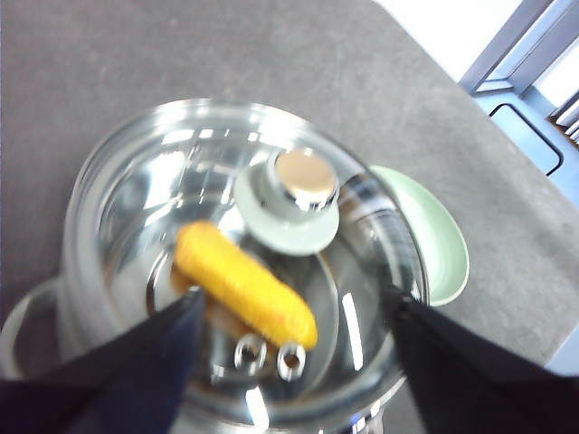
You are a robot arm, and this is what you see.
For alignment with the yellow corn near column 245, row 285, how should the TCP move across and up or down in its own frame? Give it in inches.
Left: 1.4 inches; down: 2.8 inches
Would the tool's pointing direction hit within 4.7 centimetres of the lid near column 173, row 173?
No
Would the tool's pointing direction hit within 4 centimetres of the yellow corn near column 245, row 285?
No
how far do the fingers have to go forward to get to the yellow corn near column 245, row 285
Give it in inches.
Roughly 5.3 inches
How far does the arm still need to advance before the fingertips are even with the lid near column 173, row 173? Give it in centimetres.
Roughly 18.4 centimetres
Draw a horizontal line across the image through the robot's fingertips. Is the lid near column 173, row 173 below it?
No
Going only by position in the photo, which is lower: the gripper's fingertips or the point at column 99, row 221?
The gripper's fingertips
